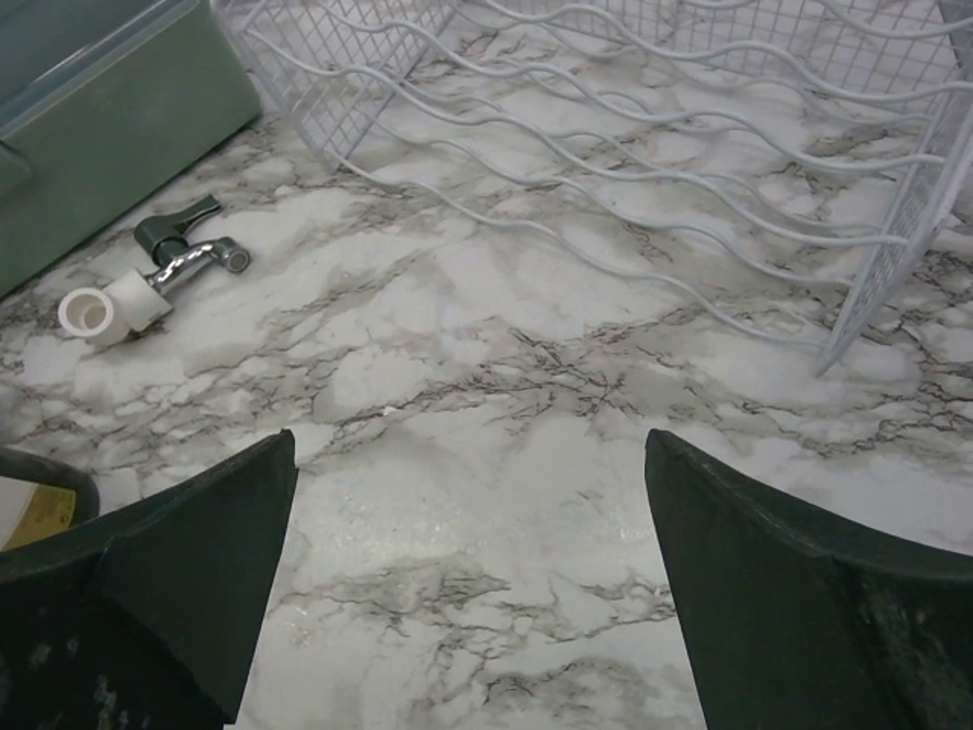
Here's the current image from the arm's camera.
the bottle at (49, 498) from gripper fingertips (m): 0.339
